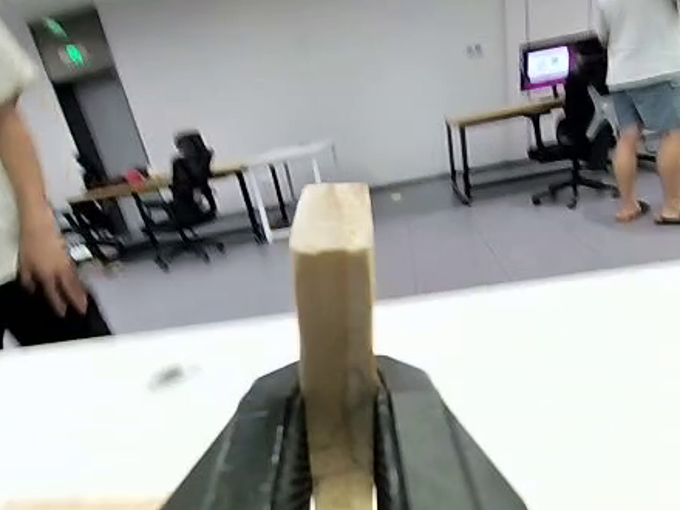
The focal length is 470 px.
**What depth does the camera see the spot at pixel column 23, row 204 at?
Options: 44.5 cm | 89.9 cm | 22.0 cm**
89.9 cm

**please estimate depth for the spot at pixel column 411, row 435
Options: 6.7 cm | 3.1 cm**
6.7 cm

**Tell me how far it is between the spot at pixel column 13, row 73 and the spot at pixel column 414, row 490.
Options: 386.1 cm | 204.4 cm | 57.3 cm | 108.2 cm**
108.2 cm

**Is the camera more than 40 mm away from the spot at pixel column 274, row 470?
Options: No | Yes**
Yes

